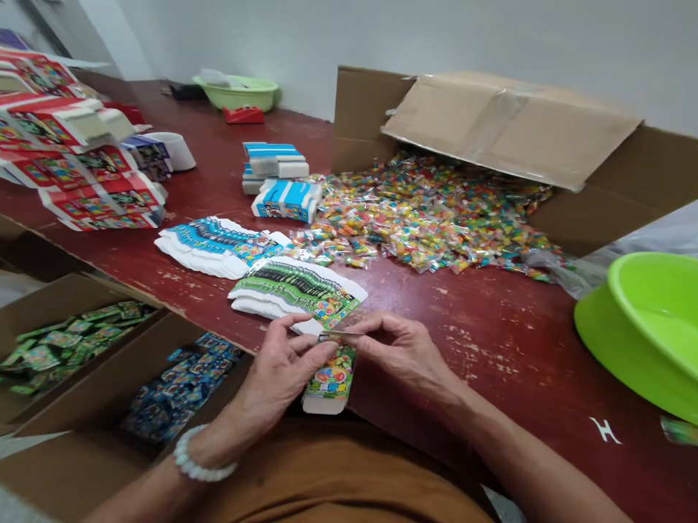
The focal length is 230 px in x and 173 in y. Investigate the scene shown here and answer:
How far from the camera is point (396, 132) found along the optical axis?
1.523ft

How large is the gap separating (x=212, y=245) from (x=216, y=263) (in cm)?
4.7

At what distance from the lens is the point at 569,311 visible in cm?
43.5

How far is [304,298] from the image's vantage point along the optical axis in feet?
1.175

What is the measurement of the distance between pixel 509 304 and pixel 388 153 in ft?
1.839

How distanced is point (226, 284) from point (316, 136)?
92.8cm

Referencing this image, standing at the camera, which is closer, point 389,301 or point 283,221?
point 389,301

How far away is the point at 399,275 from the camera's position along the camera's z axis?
0.448 meters

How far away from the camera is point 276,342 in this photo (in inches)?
9.46

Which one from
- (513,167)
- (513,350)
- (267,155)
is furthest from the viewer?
(267,155)

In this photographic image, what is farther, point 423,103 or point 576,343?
point 423,103

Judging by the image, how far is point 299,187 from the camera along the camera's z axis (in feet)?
1.790

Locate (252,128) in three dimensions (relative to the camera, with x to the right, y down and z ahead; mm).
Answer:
(-407, -748, 969)

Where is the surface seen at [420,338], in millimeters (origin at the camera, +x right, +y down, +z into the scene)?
(72, 103, 231)

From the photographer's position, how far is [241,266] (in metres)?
0.409

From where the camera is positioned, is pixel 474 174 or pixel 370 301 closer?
pixel 370 301

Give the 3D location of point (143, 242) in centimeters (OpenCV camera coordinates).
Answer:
(-39.3, -4.9, 44.8)

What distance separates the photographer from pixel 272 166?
518 millimetres

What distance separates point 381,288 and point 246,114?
1073 millimetres

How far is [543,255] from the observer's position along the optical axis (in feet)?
1.605

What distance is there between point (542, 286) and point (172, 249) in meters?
0.734

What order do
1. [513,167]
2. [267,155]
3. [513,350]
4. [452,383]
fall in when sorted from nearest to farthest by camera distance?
[452,383] < [513,350] < [513,167] < [267,155]

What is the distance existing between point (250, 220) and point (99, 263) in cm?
27.2
